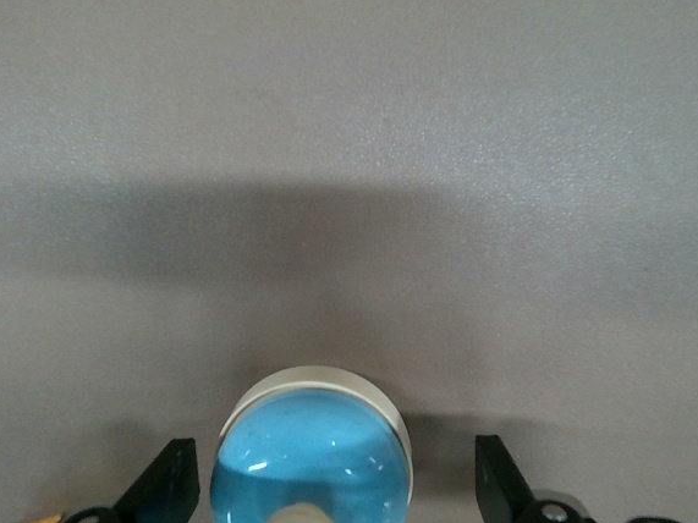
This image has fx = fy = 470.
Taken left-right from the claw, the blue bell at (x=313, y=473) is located four millimetres to the left.
